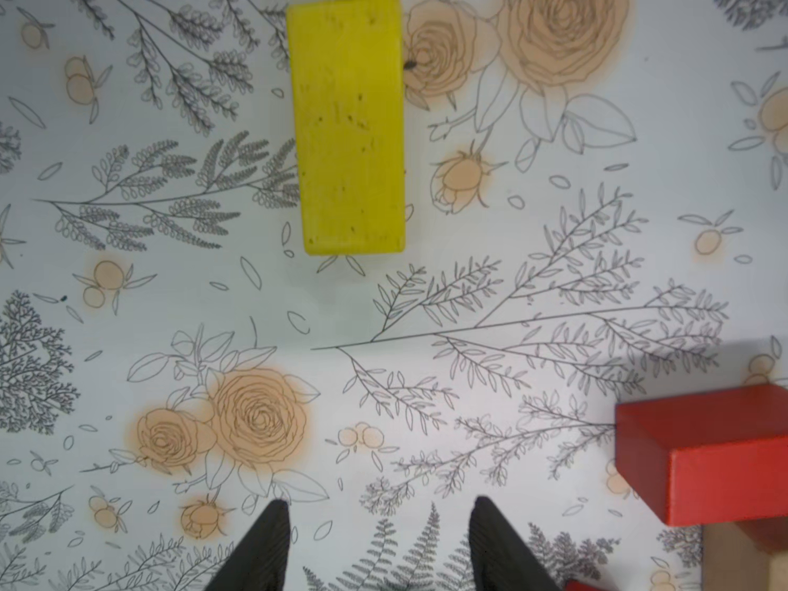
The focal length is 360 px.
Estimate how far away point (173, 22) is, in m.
0.117
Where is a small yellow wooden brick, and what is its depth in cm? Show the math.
Position in the image: (348, 125)
Opposite edges: (295, 128), (403, 126)
Apparent size = √((403 - 295)² + (128 - 126)²) = 108 px
Actual size ≈ 2.9 cm
Distance = focal length × actual size / apparent size = 360 × 2.9 / 108 = 9.7 cm
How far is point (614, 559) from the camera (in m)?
0.158
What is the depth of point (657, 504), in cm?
12.4
